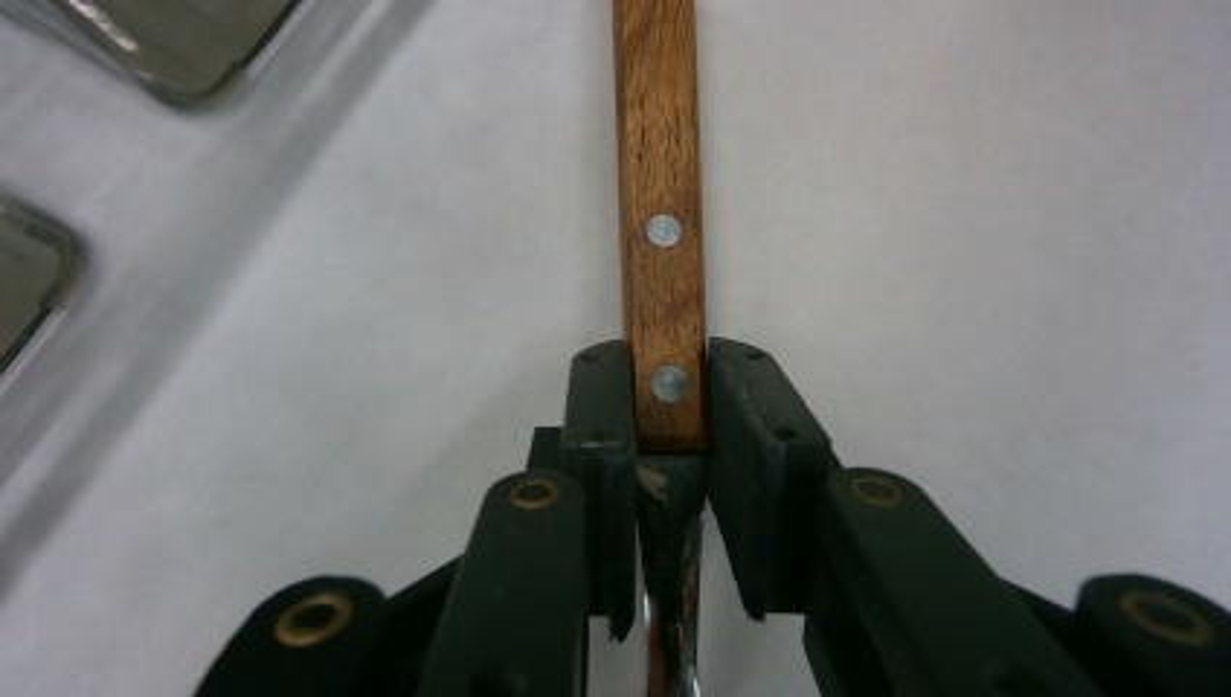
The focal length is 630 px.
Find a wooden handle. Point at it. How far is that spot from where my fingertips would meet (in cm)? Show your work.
Where the fingertips would meet: pixel (669, 390), depth ≈ 11.4 cm
Wooden handle: pixel (669, 45), depth ≈ 10.3 cm
Ahead = object depth − fingertip depth = 10.3 − 11.4 = -1.1 cm
Right of the fingertips ≈ -0.1 cm
Down from the fingertips ≈ -5.7 cm
Total distance = √(ahead² + right² + down²) = √((-1.1)² + (-0.1)² + (-5.7)²) = 5.8 cm
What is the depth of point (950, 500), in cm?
11.0
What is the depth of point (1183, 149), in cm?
12.8
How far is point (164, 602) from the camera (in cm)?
10.6
